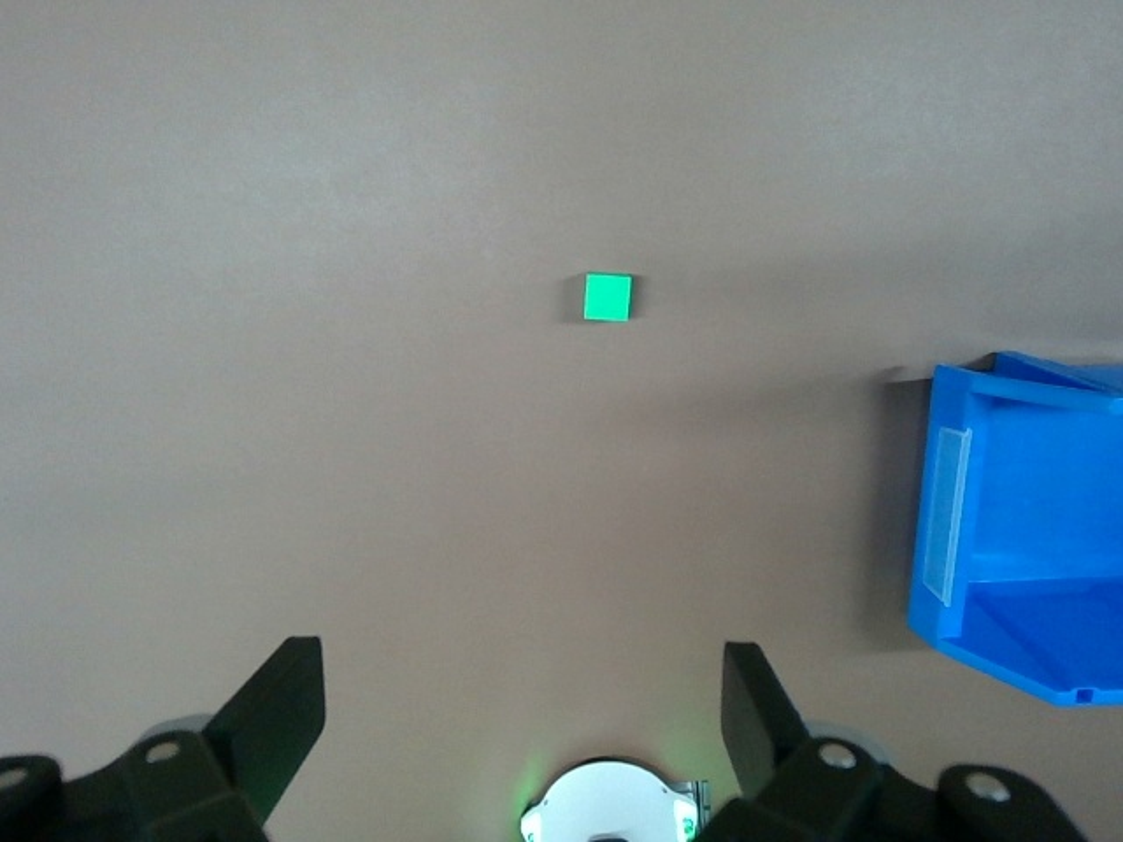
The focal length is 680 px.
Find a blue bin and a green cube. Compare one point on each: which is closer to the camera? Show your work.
Blue bin: pixel (1015, 597), depth ≈ 64.3 cm
Green cube: pixel (606, 290), depth ≈ 55.7 cm
Compare the depths: 55.7 < 64.3
Answer: green cube
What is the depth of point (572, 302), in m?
0.578
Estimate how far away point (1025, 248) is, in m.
0.562
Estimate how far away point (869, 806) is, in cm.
9.6
